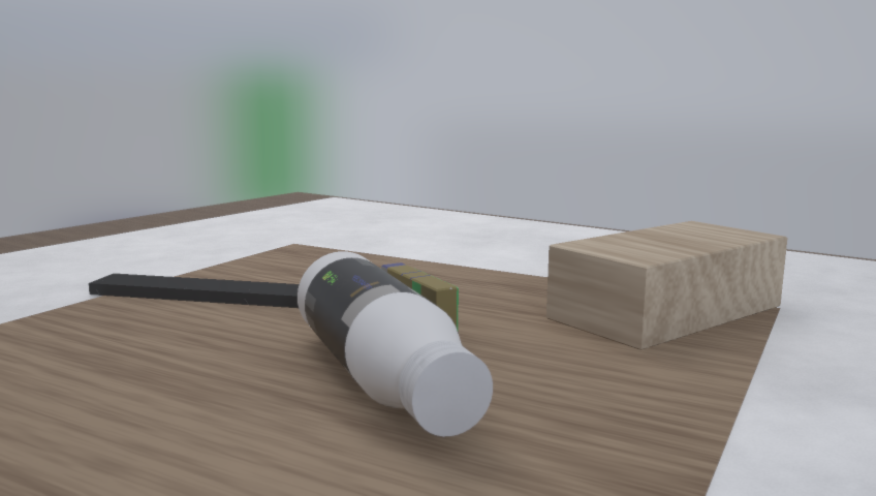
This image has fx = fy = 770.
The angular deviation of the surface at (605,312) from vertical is 0 degrees.
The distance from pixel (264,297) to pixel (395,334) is 178 millimetres.
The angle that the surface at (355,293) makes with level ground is 33 degrees.
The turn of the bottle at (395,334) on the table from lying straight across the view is 67 degrees.
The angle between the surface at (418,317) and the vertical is 72 degrees.
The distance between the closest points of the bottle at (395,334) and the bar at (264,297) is 47 millimetres.
